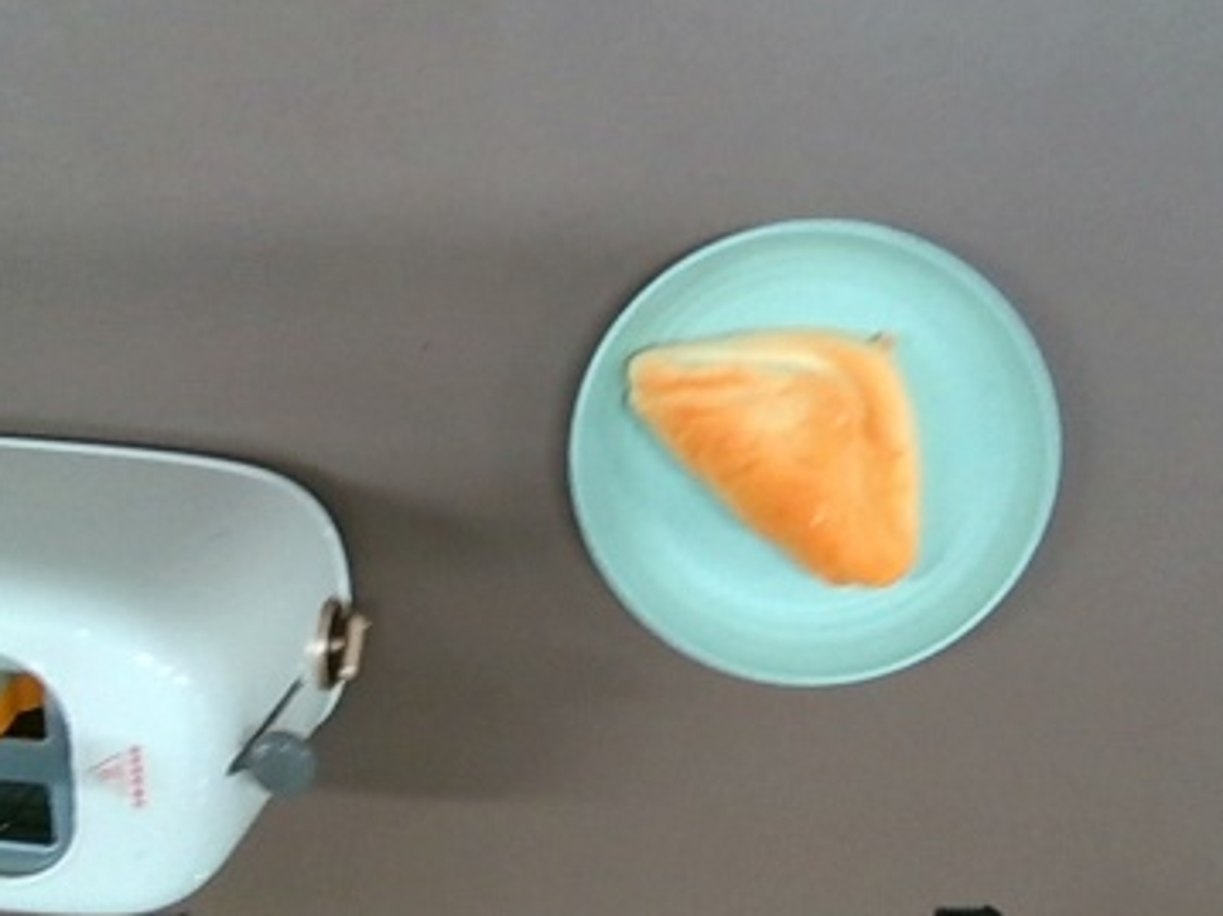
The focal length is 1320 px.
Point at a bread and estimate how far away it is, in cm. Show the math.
Pixel: (794, 425)
Edges: (681, 459), (917, 459)
Apparent span = 917 - 681 = 236 px
Actual span ~ 9.7 cm
Depth = focal length * actual span / apparent span = 1320 * 9.7 / 236 = 54.3 cm
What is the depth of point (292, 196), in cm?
55.1
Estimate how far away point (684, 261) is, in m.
0.533
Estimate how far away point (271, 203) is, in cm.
55.2
